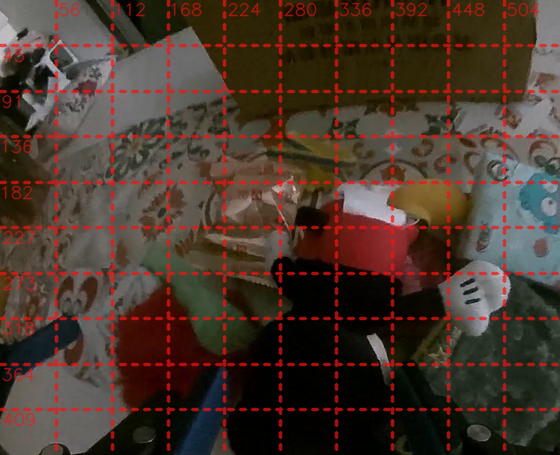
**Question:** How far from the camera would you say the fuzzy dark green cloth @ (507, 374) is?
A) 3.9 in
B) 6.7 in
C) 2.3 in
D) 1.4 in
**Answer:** A

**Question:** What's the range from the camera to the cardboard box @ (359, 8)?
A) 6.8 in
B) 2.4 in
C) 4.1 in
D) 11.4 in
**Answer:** A

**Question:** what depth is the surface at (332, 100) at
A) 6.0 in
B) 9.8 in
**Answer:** B

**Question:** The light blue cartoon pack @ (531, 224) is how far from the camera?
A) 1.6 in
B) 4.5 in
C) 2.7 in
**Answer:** B

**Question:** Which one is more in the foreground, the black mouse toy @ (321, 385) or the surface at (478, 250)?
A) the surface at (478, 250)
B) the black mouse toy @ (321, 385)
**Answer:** B

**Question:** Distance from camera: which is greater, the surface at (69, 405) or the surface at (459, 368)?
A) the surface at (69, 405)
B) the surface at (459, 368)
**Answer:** A

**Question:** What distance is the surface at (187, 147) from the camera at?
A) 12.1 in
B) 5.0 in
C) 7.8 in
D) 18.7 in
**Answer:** A

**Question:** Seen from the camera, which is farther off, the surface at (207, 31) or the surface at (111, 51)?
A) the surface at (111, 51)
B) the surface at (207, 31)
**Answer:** A

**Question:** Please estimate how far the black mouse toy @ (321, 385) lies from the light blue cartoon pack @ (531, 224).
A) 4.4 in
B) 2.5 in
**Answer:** A

